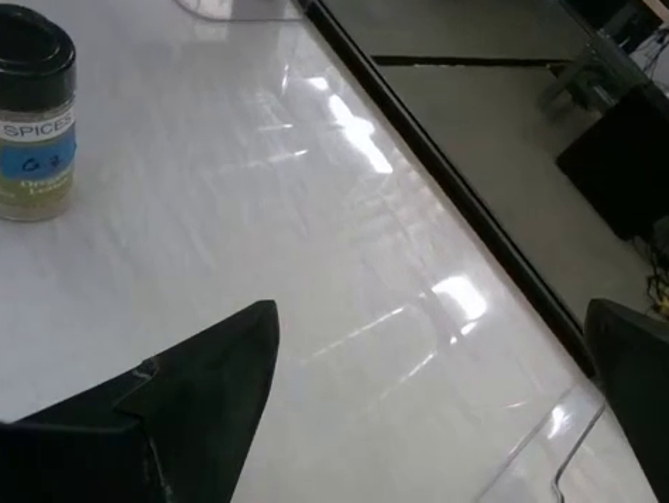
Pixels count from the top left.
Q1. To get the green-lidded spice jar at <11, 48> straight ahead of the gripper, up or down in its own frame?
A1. In the end effector's frame, the vertical direction toward the green-lidded spice jar at <11, 48> is up.

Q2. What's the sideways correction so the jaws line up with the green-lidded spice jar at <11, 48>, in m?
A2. Roughly 0.172m to the left for the green-lidded spice jar at <11, 48>.

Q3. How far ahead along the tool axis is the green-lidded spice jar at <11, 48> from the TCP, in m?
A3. Around 0.110m to go.

